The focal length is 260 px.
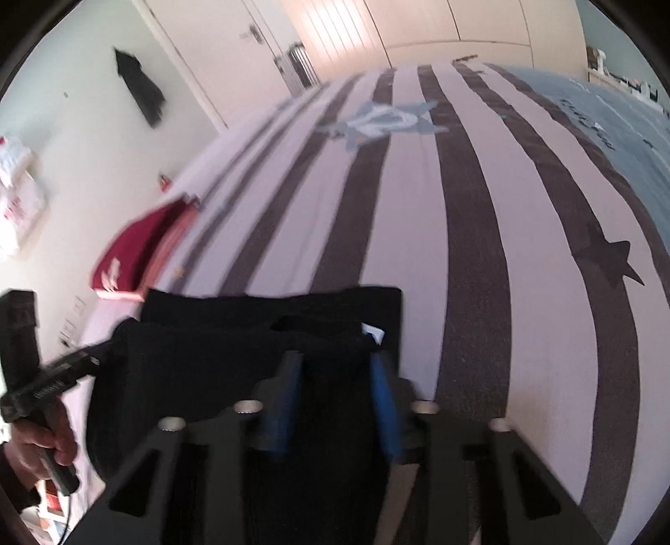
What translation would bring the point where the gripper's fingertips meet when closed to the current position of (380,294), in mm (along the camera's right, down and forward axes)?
(28, -34, 34)

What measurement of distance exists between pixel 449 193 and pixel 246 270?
0.195m

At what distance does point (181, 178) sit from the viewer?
1.942ft

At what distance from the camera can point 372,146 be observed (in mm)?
284

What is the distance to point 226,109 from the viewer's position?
67.19 inches

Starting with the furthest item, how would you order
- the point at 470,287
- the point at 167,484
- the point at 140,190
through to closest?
the point at 140,190, the point at 470,287, the point at 167,484

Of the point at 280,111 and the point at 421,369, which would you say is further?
the point at 280,111

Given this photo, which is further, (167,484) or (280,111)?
(280,111)

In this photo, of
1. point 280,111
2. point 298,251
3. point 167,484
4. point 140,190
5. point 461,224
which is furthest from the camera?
point 140,190

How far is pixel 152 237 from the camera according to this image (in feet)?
0.993

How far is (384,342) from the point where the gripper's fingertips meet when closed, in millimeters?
33

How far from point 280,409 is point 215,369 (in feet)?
0.352

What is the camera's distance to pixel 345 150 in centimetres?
30.0

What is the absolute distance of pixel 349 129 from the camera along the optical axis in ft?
1.111

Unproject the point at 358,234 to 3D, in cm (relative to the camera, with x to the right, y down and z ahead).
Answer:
(1.9, -4.6, 20.7)

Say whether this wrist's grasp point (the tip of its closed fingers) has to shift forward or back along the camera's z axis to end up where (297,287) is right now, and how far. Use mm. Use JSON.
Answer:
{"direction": "forward", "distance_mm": 71}

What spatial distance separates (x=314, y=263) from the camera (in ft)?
0.682

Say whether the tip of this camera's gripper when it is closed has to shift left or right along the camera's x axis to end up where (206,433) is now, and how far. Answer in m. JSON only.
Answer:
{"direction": "left", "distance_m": 0.040}

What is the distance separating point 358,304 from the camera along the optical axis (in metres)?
0.167

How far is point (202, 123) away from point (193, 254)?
87.77 inches

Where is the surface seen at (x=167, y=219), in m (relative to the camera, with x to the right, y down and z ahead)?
(-0.252, -0.109, 0.322)

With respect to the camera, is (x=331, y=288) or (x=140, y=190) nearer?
(x=331, y=288)

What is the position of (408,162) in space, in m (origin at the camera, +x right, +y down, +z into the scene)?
(0.077, -0.134, 0.240)

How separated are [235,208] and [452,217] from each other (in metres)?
0.268

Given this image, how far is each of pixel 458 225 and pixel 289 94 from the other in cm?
203.8

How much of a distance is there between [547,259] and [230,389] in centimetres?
22.6

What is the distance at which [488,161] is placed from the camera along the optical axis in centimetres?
19.9
